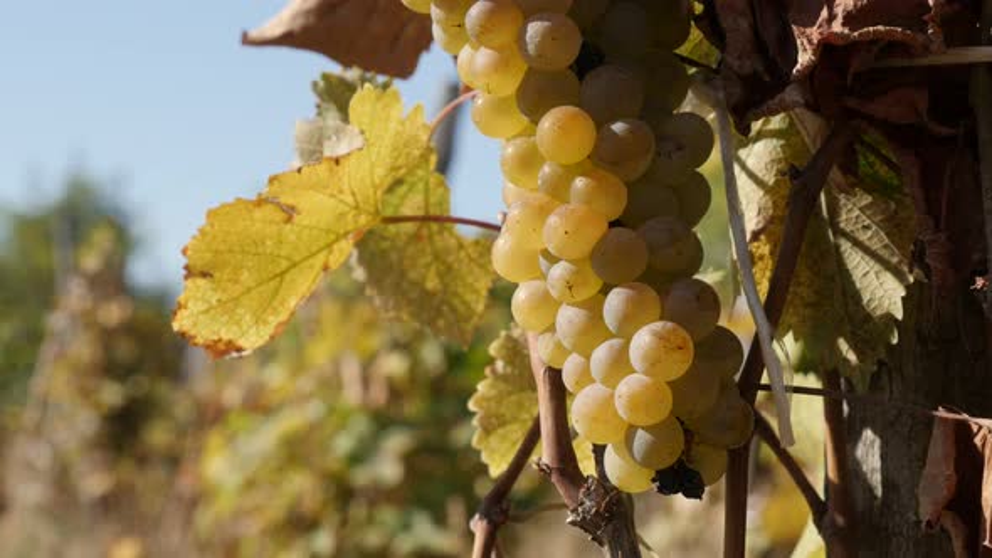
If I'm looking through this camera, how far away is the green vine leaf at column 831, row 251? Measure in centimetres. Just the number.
39.6

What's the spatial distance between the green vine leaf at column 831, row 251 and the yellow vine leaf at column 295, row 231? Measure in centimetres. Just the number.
13.0

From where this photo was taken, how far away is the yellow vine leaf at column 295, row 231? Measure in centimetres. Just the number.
42.5

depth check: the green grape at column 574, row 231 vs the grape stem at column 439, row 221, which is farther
grape stem

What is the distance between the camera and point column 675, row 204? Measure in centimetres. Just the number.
34.4

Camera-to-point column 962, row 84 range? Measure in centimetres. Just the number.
35.7

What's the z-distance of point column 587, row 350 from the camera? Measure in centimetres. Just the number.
34.4

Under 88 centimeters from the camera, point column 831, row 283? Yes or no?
Yes

